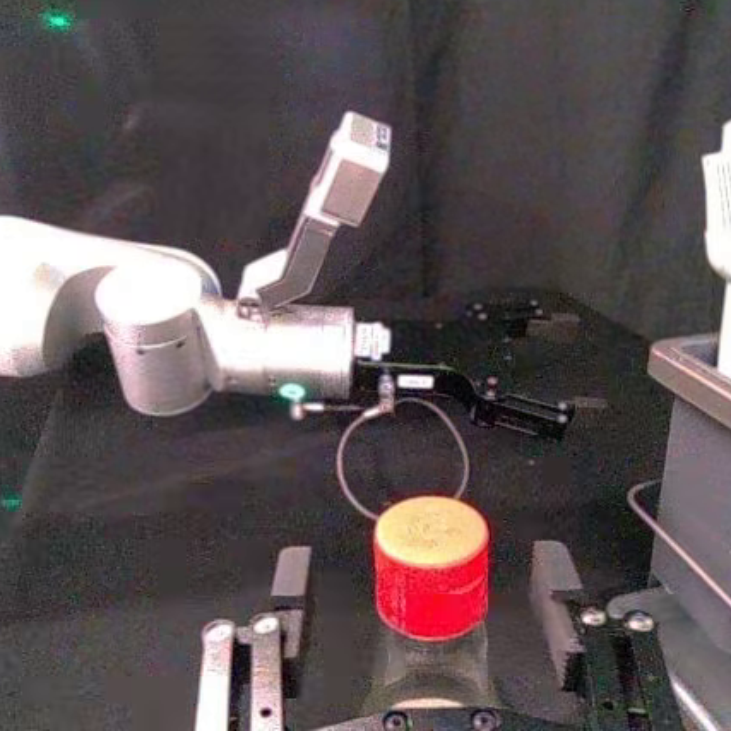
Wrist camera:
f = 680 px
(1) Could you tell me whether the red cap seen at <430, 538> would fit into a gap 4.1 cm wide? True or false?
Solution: true
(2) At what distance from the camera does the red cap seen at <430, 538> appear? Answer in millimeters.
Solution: 166 mm
